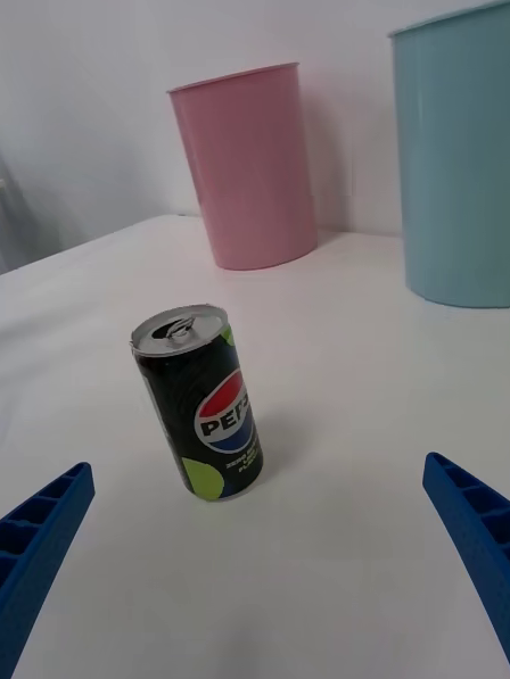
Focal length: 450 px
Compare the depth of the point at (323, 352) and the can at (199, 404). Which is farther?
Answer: point at (323, 352)
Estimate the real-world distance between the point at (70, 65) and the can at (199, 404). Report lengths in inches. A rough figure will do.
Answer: 42
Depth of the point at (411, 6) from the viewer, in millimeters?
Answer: 457
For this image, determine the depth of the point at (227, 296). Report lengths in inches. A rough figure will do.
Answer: 21
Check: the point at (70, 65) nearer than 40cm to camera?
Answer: No
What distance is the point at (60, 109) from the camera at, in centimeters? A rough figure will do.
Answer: 111
